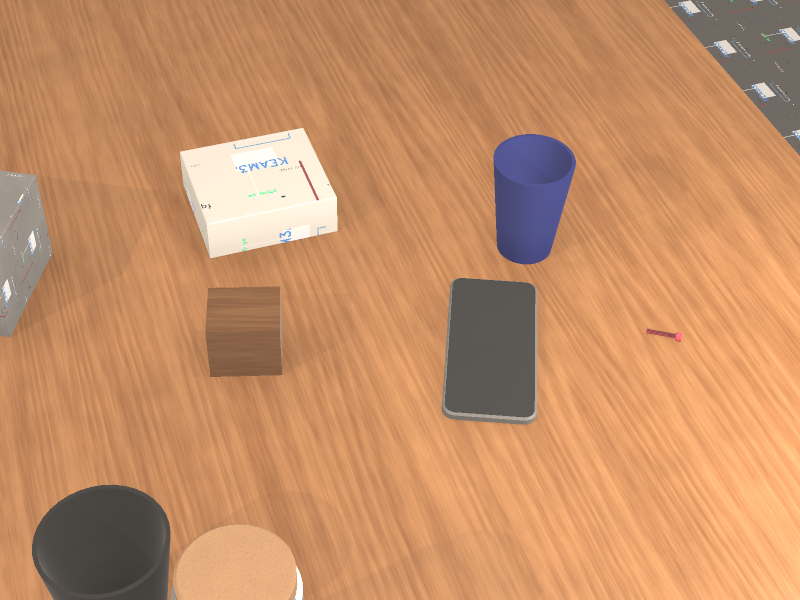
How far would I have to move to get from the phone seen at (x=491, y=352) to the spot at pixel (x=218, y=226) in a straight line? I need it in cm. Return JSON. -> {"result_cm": 25.7}
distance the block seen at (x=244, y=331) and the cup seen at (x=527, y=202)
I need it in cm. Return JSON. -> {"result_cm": 25.8}
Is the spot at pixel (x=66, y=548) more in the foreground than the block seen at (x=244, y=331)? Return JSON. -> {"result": true}
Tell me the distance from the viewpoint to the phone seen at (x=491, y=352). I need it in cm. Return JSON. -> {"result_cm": 107.9}
